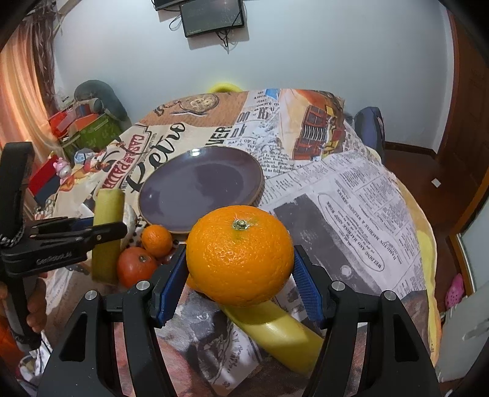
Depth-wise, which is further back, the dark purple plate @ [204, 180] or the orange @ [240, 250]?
The dark purple plate.
